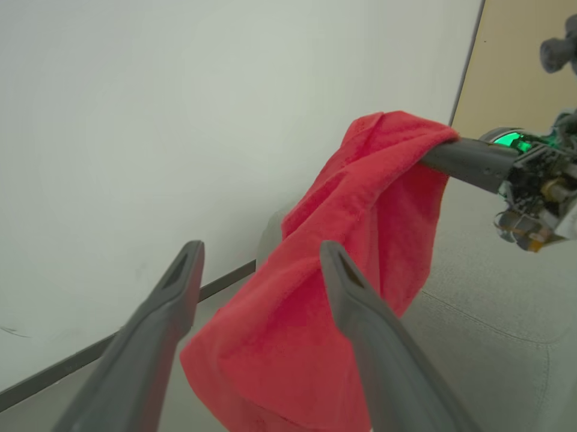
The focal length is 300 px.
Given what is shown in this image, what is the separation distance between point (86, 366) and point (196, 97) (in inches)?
25.75

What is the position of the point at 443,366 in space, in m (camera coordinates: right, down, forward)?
(0.209, 0.204, 0.410)

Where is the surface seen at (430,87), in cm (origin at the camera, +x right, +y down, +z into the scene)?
(67.8, -61.3, 141.5)

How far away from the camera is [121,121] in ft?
1.712

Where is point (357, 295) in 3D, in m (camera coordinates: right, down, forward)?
(0.018, 0.021, 0.080)

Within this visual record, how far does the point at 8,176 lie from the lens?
42.6 cm

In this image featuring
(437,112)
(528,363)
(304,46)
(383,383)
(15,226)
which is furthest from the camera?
(437,112)

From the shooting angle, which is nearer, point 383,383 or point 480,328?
point 383,383

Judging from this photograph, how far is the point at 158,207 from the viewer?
64.2cm

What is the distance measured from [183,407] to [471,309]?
0.552 meters

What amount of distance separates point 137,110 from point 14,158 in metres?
0.219

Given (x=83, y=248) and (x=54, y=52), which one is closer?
(x=54, y=52)

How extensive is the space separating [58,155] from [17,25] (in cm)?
20.0

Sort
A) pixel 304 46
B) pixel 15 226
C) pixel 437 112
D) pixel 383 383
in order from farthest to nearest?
pixel 437 112 > pixel 304 46 > pixel 15 226 > pixel 383 383

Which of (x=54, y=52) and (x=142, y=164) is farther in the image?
(x=142, y=164)

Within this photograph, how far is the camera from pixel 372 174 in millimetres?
167

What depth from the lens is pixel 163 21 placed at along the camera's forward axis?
0.509 meters

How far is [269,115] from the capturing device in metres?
0.773

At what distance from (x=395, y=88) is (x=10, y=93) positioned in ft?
4.020

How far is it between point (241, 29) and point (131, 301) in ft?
2.219

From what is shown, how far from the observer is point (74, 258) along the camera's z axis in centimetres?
54.6

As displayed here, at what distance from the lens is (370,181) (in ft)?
0.541

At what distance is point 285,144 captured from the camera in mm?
861
